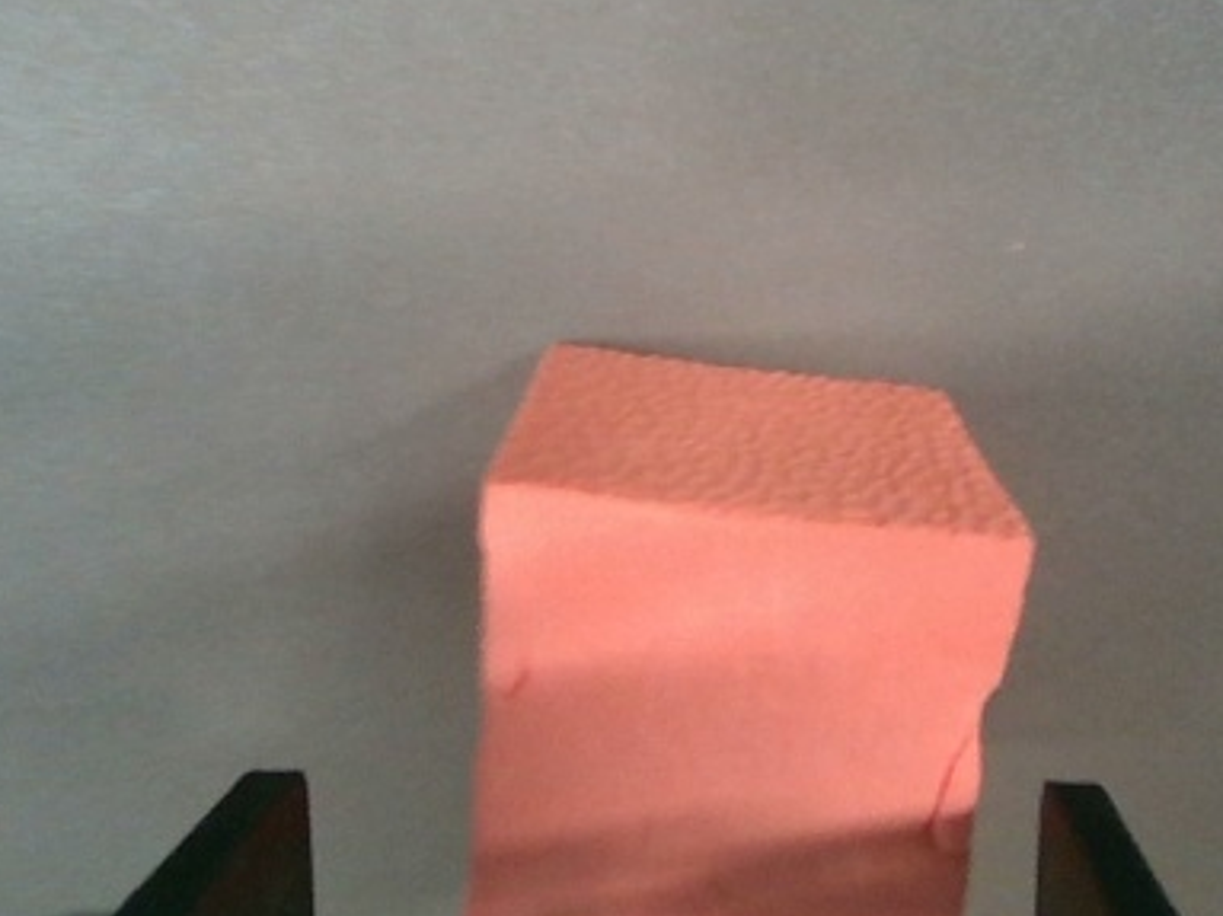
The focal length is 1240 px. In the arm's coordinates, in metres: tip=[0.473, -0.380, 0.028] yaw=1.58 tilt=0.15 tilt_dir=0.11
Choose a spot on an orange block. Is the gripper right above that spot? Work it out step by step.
Orange block: at (739, 675)
Going straight down, the gripper lands at: (676, 851)
Offset right in the picture ≈ 0.009 m
Offset up in the picture ≈ 0.040 m
Picture right, in the arm's axes = (cos(yaw), sin(yaw)) = (cos(1.58), sin(1.58)) = (-0.009, 1.000)
Picture up, in the arm's axes = (-sin(yaw), cos(yaw)) = (-1.000, -0.009)
Move = offset right · picture right + offset up · picture up = 0.009 · (-0.009, 1.000) + 0.040 · (-1.000, -0.009) = (-0.040, 0.009) m
Target = tip + move = (0.473, -0.380) + (-0.040, 0.009) = (0.433, -0.371) m
Distance to move = √((-0.040)² + 0.009²) = 0.041 m
Lined up (within 0.02 m)? 0.041 ≥ 0.02, so no
